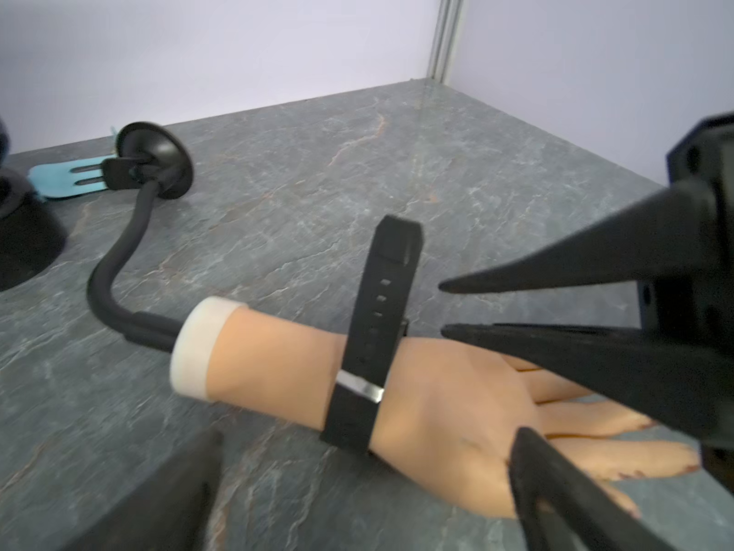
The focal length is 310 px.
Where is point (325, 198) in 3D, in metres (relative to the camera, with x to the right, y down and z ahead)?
(-0.045, -0.078, 0.333)

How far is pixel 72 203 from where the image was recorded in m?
0.288

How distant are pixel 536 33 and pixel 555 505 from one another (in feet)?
2.144

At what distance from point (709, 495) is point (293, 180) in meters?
0.393

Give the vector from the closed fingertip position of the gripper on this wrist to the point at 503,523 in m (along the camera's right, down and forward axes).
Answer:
(0.073, 0.071, 0.068)

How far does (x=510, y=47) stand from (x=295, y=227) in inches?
20.72

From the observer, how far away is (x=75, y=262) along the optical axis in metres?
0.243

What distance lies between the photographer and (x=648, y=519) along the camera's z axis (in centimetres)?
17.1

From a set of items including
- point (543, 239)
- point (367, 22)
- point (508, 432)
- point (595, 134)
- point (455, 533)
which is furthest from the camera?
point (367, 22)

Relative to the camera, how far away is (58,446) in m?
0.163

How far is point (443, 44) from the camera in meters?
0.634

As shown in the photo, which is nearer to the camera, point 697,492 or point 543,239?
point 697,492

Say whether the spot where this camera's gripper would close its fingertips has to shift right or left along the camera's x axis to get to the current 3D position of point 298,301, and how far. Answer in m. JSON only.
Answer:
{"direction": "left", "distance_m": 0.052}

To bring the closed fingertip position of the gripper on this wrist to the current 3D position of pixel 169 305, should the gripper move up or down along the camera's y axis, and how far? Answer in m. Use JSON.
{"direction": "up", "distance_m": 0.029}

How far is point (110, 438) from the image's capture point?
0.169 metres

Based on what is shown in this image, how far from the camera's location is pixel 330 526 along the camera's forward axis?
0.155 metres

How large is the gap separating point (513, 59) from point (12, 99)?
0.705 meters

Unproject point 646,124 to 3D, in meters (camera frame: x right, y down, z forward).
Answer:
(0.389, -0.198, 0.437)

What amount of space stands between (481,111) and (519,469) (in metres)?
0.590

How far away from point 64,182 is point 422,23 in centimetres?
63.4

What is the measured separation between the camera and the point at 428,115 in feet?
1.691

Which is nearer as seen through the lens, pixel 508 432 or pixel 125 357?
pixel 508 432

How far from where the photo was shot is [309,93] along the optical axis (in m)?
0.526

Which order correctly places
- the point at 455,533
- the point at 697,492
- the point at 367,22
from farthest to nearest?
1. the point at 367,22
2. the point at 697,492
3. the point at 455,533

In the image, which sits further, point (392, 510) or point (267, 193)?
point (267, 193)

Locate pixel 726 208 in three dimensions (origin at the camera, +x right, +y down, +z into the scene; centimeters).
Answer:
(7.0, -1.2, 6.1)

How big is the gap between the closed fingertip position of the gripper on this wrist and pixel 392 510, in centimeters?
9.4
